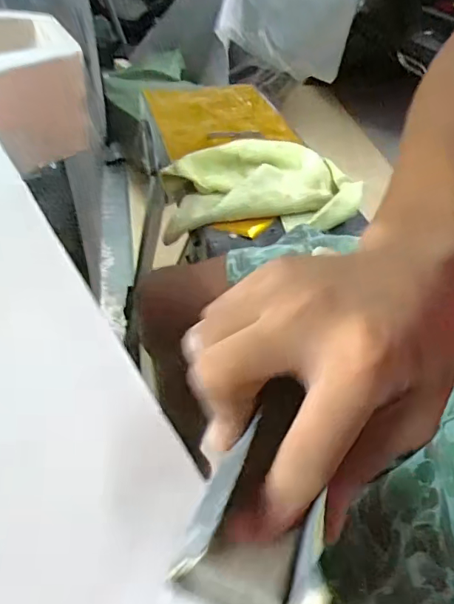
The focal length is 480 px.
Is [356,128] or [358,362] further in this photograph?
[356,128]

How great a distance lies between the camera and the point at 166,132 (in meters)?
0.849

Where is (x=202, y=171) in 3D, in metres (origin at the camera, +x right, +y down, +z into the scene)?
(-0.036, -0.192, 0.702)

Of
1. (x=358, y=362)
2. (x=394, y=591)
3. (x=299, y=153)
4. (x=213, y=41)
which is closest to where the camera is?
(x=358, y=362)

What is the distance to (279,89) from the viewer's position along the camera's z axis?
2360 mm

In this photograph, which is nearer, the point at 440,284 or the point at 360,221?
the point at 440,284

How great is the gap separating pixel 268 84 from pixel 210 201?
193.6 cm

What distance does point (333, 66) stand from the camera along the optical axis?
2.253 metres

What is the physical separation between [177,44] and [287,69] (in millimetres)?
567

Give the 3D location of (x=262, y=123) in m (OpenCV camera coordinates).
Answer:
(0.066, -0.327, 0.873)

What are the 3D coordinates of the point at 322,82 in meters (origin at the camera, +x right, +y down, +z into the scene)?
(0.469, -1.077, 2.337)

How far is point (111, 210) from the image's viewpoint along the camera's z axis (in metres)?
1.864

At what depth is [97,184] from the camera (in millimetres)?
1838

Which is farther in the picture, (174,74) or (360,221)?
(174,74)

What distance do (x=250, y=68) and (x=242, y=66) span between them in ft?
0.117

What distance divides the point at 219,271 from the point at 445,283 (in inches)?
12.99

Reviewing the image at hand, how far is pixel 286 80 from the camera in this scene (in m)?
2.246

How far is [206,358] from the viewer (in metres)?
0.178

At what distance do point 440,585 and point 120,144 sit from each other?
1.993 meters

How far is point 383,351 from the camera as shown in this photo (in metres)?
0.166

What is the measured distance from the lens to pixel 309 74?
2307mm

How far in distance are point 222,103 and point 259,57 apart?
4.963 ft

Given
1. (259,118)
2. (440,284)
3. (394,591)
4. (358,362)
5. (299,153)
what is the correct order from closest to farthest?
(358,362) → (440,284) → (394,591) → (299,153) → (259,118)
